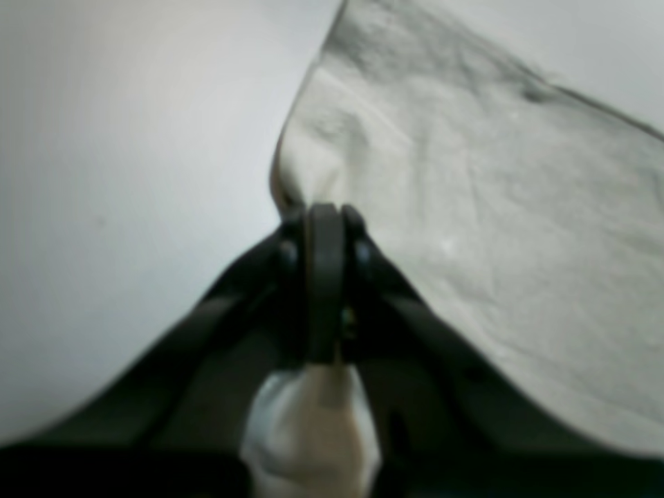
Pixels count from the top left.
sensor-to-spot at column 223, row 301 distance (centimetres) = 7.8
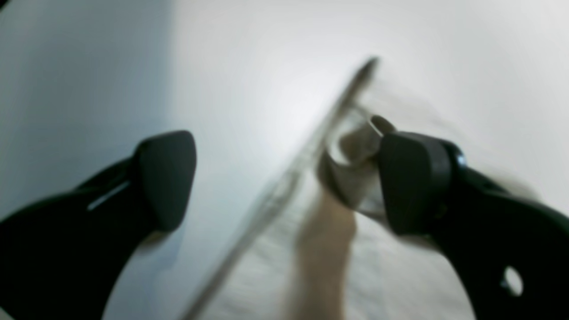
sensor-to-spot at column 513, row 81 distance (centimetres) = 21.0
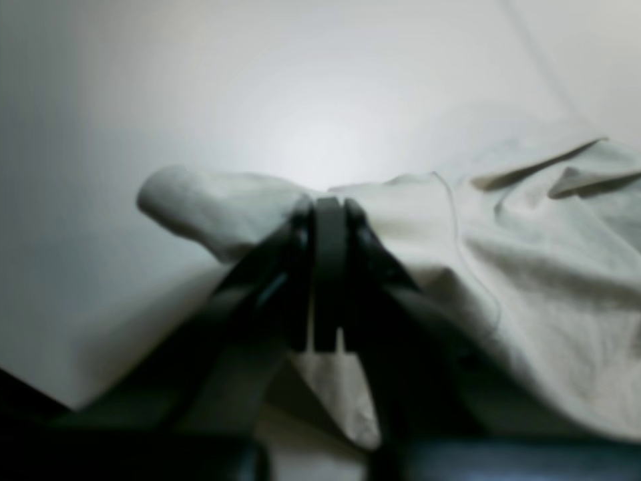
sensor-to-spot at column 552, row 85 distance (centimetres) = 32.7
